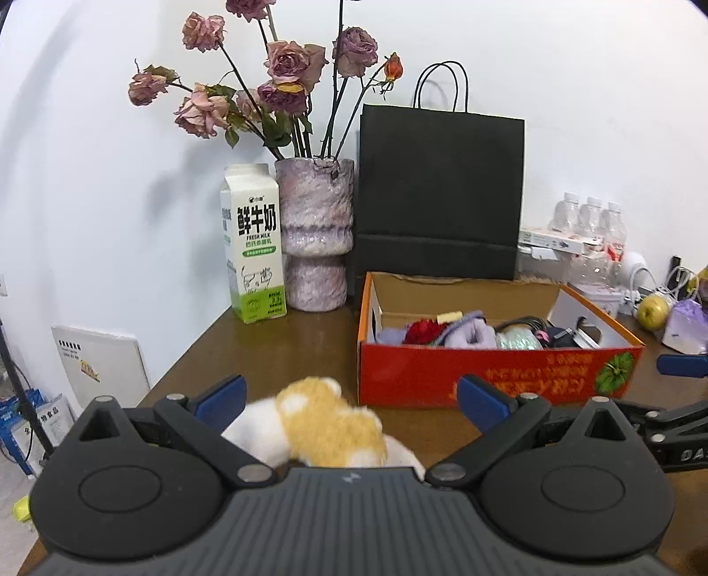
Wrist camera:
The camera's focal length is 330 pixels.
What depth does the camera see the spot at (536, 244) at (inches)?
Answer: 18.8 inches
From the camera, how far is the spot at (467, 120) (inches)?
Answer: 16.4 inches
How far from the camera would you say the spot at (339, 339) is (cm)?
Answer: 44.1 centimetres
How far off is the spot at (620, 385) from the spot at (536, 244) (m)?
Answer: 0.274 metres
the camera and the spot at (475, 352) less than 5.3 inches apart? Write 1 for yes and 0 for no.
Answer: 0
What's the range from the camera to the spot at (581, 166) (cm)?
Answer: 50.9 centimetres
